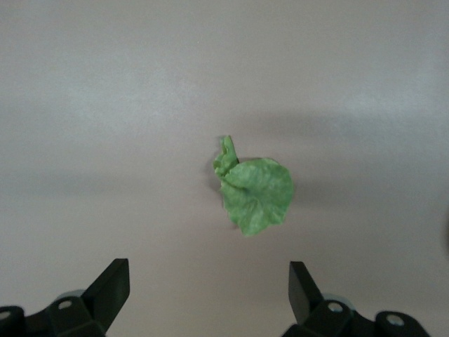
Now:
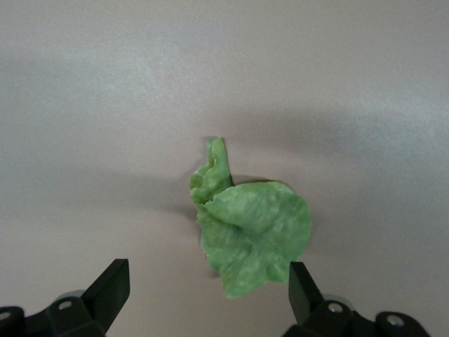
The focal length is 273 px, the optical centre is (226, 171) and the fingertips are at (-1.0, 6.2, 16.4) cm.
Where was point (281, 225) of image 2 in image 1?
[273, 185]
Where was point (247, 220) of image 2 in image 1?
[251, 184]
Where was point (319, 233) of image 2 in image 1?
[299, 188]
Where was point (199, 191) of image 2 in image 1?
[220, 169]
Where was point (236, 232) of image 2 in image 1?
[245, 193]
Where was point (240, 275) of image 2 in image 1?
[252, 221]
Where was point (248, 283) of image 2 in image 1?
[258, 225]
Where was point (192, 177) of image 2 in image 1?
[214, 162]
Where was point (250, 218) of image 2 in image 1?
[253, 182]
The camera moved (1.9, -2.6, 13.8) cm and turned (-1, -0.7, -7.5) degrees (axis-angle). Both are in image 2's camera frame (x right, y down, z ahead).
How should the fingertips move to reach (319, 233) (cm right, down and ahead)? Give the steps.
Match in image 1: (299, 188)
Lens distortion: small
With the camera's turn undone = (299, 188) rotated by (1, 0.7, 7.5) degrees = (300, 193)
Disparity in y = 193 - 233 = -40 px
Pixels from centre = 193 - 171 = 22 px
Depth = (focal length * move down - pixels from centre * move ahead) / disparity = (273 * (-2.6) - 22 * 13.8) / (-40) = (-709.8 - 303.6) / (-40) = -1013.4 / (-40) = 25.3 cm
Right of the camera = (x - centre x) * depth / focal length = (319 - 226) * 25.3 / 273 = 8.6 cm
Down from the camera = (y - centre y) * depth / focal length = (233 - 171) * 25.3 / 273 = 5.7 cm
Offset = (right, down, depth) - fingertips = (8.6, 5.7, 25.3) - (-1.0, 6.2, 16.4) = (9.6, -0.5, 8.9) cm
Between the fingers? no
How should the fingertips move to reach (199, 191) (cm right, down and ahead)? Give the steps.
Match in image 1: (220, 169)
Lens distortion: small
With the camera's turn undone = (220, 169) rotated by (1, 0.7, 7.5) degrees = (224, 164)
Disparity in y = 164 - 191 = -27 px
Pixels from centre = 164 - 171 = -7 px
Depth = (focal length * move down - pixels from centre * move ahead) / disparity = (273 * (-2.6) - (-7) * 13.8) / (-27) = (-709.8 - (-96.6)) / (-27) = -613.2 / (-27) = 22.7 cm
Right of the camera = (x - centre x) * depth / focal length = (199 - 226) * 22.7 / 273 = -2.2 cm
Down from the camera = (y - centre y) * depth / focal length = (191 - 171) * 22.7 / 273 = 1.7 cm
Offset = (right, down, depth) - fingertips = (-2.2, 1.7, 22.7) - (-1.0, 6.2, 16.4) = (-1.2, -4.5, 6.3) cm
Between the fingers? no
